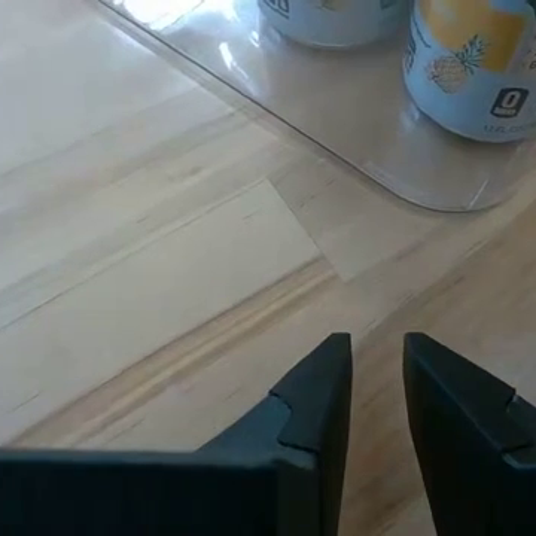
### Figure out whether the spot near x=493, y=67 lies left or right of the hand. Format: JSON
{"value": "right"}

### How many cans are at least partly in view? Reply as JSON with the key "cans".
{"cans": 2}

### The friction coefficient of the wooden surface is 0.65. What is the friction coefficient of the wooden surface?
It is 0.65.

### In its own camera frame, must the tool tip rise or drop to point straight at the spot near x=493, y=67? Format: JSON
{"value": "up"}

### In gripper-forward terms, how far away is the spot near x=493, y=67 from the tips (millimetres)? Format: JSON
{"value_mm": 35}

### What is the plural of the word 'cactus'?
The plural of 'cactus' is 'cacti', though 'cactuses' is also accepted.

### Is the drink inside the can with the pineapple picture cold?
I can't tell how cold the drink is from a photo.

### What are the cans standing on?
The cans are standing on a clear sheet with a rounded corner, which lies on the wooden surface.

